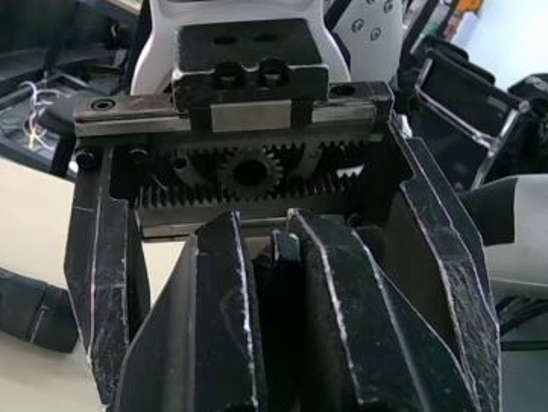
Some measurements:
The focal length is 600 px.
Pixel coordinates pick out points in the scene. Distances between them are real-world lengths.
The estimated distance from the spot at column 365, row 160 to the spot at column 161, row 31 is 59 millimetres.
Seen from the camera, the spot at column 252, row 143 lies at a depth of 137 millimetres.
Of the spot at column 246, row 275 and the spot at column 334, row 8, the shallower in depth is the spot at column 246, row 275.
